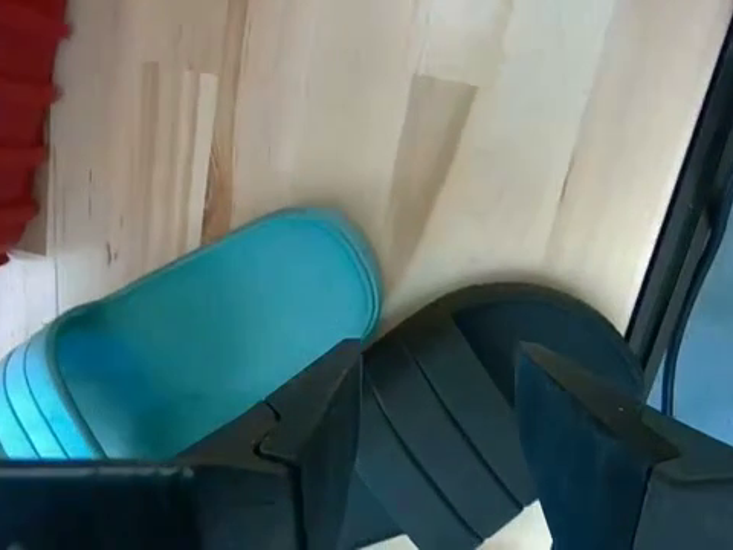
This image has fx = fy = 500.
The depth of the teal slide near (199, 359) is 26.2 centimetres.
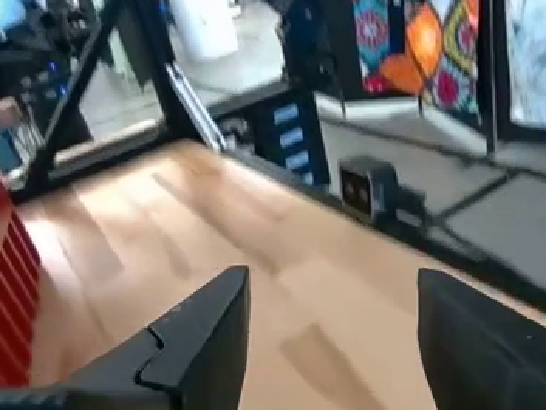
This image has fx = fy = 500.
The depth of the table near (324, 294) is 36.6 centimetres.
